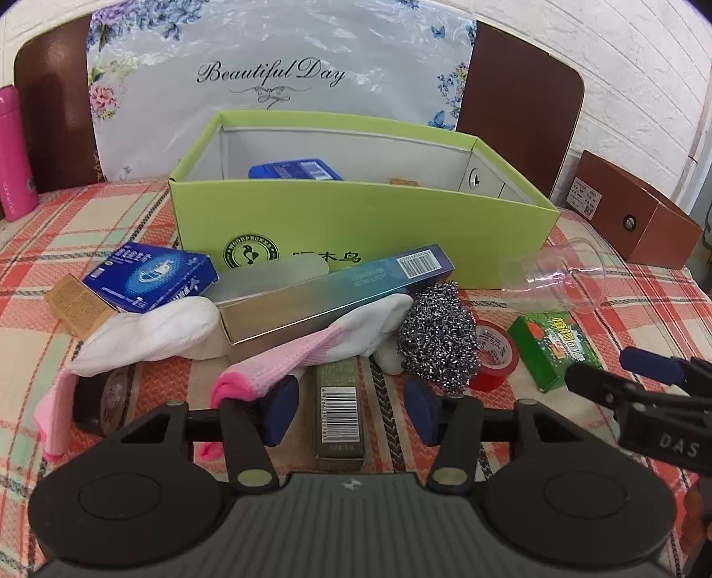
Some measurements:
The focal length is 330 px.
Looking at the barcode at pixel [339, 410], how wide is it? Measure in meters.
0.017

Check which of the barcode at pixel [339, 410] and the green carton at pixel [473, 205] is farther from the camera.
green carton

